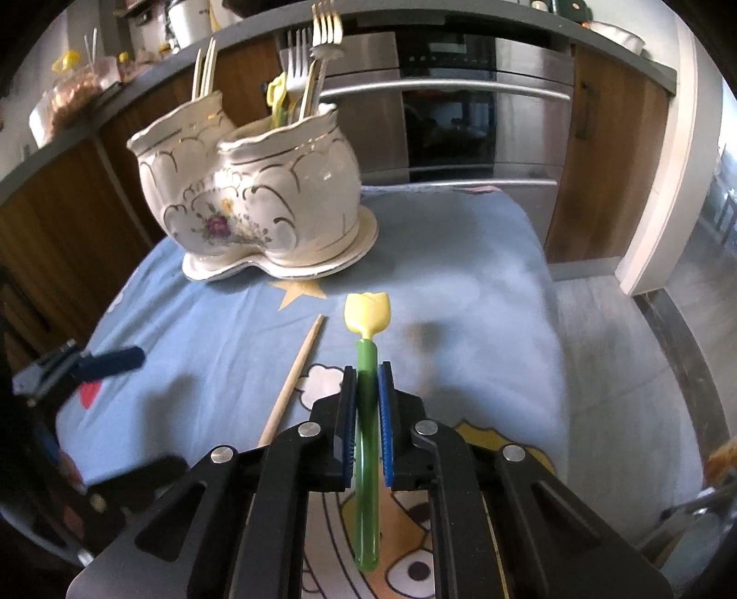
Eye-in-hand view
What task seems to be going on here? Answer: Sorting utensils, probably into the holder
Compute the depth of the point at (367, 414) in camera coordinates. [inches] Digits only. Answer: 4.3
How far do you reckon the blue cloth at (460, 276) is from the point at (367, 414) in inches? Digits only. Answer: 5.0
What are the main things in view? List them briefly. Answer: Ceramic holder, forks, chopsticks, tulip-topped utensil, blue cloth, oven, cabinets, gripper
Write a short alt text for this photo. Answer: Gripper holding a tulip-shaped utensil in a kitchen
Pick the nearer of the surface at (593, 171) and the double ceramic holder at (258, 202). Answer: double ceramic holder at (258, 202)
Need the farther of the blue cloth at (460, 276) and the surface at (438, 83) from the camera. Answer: surface at (438, 83)
